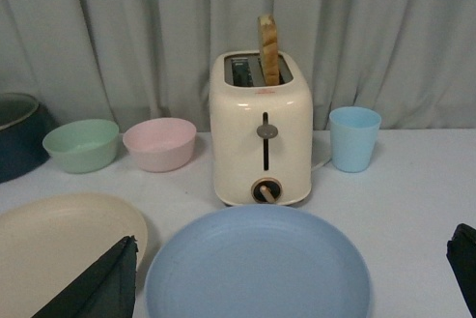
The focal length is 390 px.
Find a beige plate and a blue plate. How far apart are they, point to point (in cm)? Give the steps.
Beige plate: at (13, 263), depth: about 44.2 cm
Blue plate: at (258, 290), depth: about 40.7 cm
Offset across the image: about 28.4 cm
Depth offset = 44.2 - 40.7 = 3.5 cm
Total distance = sqrt(offset across the image^2 + depth offset^2) = sqrt(28.4^2 + 3.5^2) = 28.6 cm
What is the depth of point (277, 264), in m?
0.44
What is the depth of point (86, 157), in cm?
59.7
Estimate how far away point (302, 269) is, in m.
0.43
